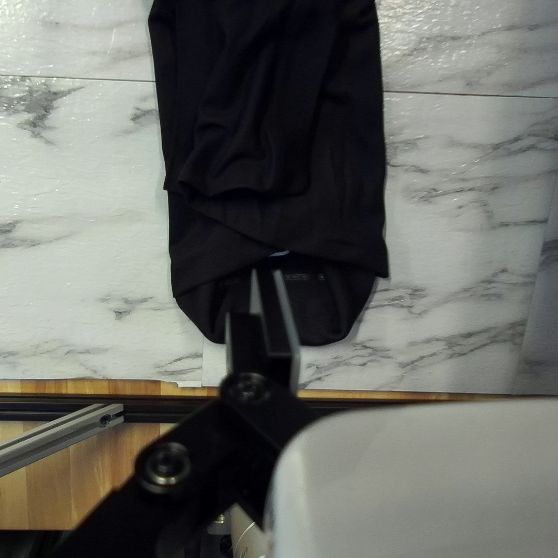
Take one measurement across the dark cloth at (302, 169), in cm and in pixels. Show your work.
Physical size ~ 18.6 cm
Edge pixels: (166, 175), (384, 166)
Apparent size = sqrt((384 - 166)**2 + (175 - 166)**2) = 218 px
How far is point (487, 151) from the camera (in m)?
0.475
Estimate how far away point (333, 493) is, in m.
0.069
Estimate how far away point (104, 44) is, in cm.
44.4
